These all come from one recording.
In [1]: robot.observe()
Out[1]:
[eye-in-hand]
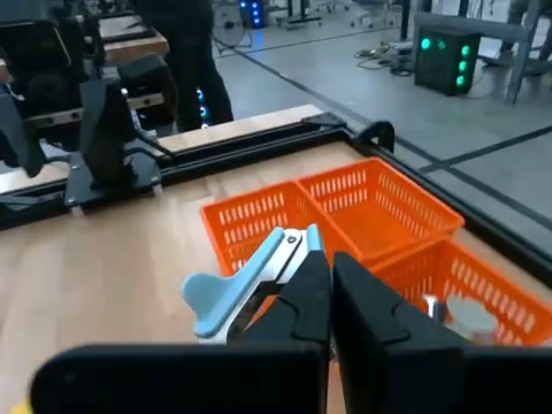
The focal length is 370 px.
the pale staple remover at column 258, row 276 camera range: 0.4 ft.
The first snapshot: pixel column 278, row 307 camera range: 0.2 ft.
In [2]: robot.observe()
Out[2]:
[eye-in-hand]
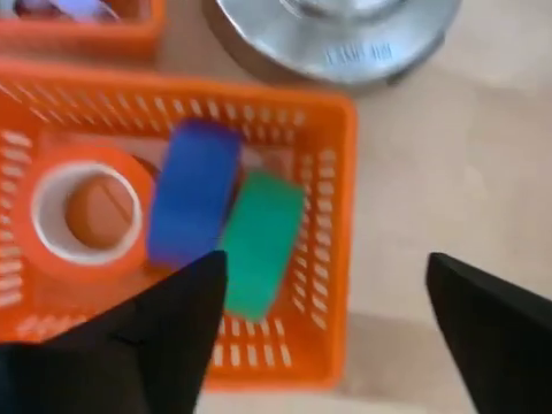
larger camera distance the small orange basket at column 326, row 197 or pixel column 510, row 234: Pixel column 510, row 234.
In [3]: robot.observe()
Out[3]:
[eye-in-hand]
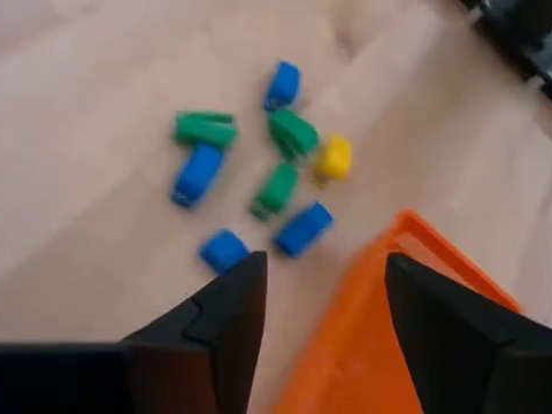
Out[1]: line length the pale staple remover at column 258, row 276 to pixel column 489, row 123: 9.8 ft.
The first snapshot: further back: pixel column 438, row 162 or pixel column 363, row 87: Pixel column 363, row 87.
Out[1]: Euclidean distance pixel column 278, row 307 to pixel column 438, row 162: 7.8 ft.
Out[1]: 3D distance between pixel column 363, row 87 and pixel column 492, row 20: 4.1 ft.
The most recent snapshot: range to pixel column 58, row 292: 0.6 ft.
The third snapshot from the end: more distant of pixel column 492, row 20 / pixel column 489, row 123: Pixel column 492, row 20.
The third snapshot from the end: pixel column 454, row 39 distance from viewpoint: 9.8 ft.
